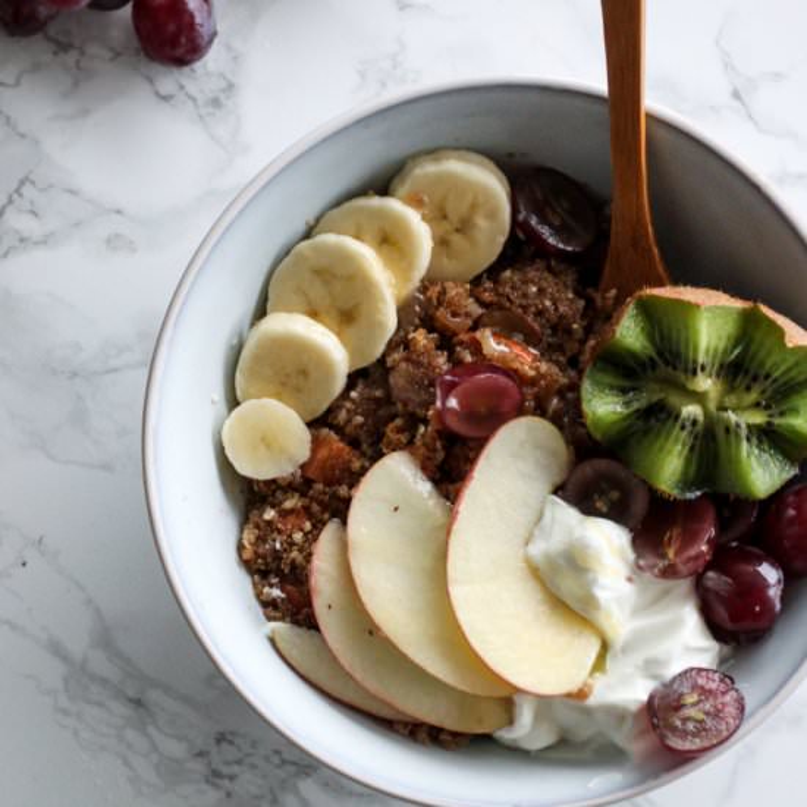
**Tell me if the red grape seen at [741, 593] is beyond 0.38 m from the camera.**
yes

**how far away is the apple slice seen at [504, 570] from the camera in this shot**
0.497 m

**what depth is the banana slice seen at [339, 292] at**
0.520 m

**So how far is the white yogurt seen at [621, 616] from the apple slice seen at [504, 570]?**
0.029 m

